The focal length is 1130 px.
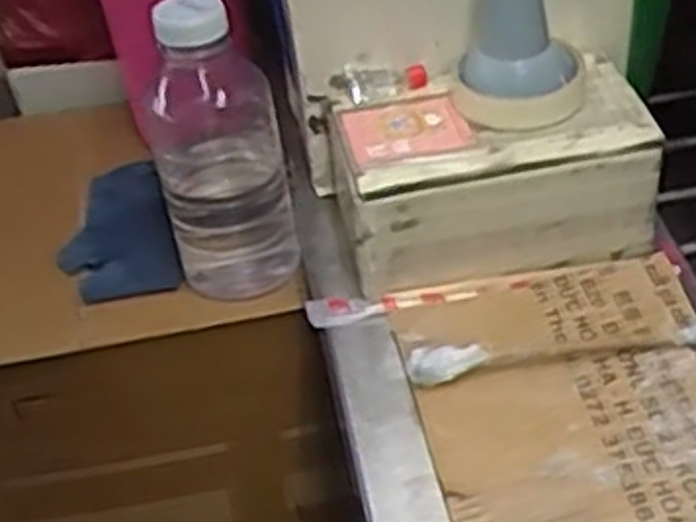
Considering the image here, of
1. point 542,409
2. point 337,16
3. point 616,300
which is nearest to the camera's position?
point 542,409

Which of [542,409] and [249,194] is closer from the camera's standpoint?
[542,409]

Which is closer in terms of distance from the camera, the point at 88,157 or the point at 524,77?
the point at 524,77

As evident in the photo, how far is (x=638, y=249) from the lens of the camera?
0.734 meters

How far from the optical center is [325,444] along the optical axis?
959 mm

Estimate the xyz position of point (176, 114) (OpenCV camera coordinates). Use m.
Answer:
(-0.121, -0.103, 0.806)

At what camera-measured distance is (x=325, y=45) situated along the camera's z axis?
2.734ft

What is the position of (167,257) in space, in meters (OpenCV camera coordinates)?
(-0.144, -0.003, 0.903)

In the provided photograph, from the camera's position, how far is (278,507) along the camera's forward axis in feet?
3.328

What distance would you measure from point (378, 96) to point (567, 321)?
19.6cm

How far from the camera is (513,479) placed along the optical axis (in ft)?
1.965

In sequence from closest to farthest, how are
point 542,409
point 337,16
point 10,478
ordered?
point 542,409 < point 337,16 < point 10,478

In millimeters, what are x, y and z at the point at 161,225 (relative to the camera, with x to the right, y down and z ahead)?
(-150, -28, 913)

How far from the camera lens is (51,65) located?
1.082 m

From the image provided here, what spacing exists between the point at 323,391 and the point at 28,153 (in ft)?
1.171

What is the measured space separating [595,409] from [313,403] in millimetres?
328

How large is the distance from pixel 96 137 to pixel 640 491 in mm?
654

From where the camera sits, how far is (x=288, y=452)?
37.67 inches

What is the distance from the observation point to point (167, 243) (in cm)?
90.9

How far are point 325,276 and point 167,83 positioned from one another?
185mm

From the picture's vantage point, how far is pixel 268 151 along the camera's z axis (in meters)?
0.842

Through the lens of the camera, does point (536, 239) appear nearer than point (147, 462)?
Yes

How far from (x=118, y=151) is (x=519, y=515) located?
22.06 inches
